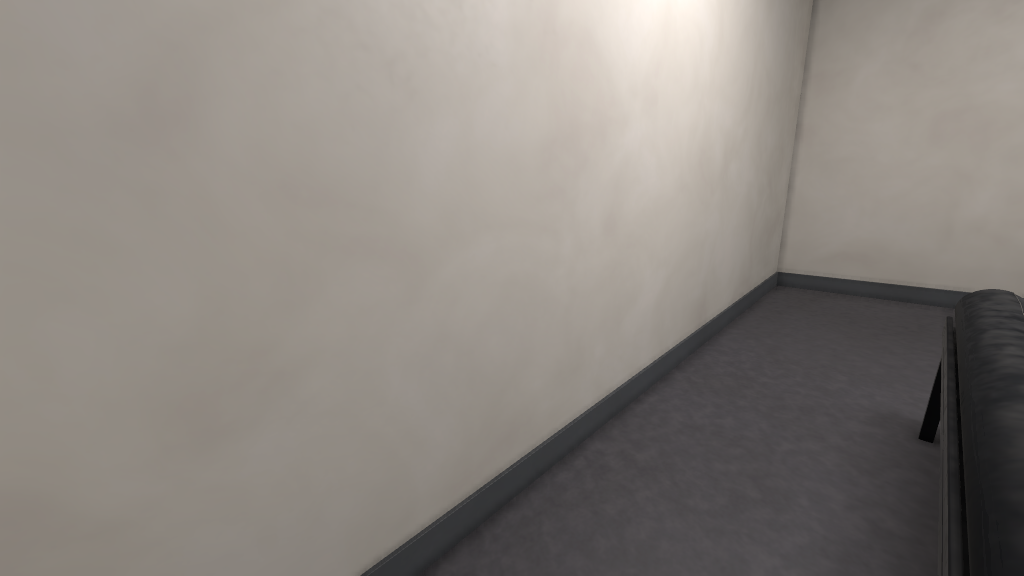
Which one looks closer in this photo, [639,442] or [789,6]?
[639,442]

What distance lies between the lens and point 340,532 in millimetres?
703

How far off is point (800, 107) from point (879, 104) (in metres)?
0.368

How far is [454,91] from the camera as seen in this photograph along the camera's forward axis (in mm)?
710

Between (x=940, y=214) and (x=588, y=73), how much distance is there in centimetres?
236.7

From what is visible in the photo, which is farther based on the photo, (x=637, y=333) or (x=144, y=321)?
(x=637, y=333)

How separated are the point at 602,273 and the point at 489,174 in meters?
0.530

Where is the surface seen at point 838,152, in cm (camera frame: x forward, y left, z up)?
(220.1, -200.2, 83.1)

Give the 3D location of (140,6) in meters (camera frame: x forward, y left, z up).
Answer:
(0.427, 0.442, 0.335)

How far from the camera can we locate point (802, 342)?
176.0cm

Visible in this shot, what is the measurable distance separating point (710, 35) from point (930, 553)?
5.444ft

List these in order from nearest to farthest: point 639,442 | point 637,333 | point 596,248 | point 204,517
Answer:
point 204,517 → point 596,248 → point 639,442 → point 637,333

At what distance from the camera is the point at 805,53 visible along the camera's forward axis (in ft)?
7.206

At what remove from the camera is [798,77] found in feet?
7.158

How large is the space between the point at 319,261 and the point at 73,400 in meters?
0.326

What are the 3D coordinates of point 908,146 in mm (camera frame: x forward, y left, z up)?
(1987, -2195, 783)

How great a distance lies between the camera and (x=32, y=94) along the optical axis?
387 millimetres

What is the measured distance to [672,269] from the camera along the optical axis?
1475 mm

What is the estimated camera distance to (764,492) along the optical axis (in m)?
0.975

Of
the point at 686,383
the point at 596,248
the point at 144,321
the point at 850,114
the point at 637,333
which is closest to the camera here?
the point at 144,321

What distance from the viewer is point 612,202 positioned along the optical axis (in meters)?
1.122

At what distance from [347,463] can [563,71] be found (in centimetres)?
100.4
